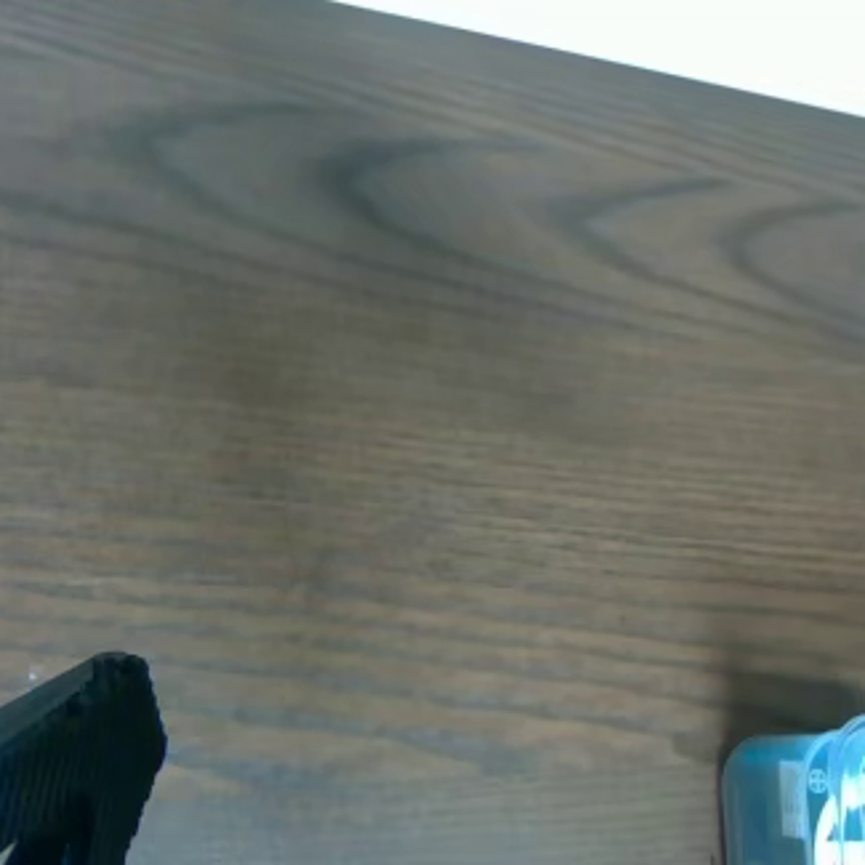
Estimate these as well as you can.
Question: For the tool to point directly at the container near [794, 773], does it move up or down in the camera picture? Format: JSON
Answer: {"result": "down"}

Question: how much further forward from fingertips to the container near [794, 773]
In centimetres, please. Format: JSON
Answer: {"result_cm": 14.7}

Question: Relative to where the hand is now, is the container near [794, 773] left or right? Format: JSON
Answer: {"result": "right"}

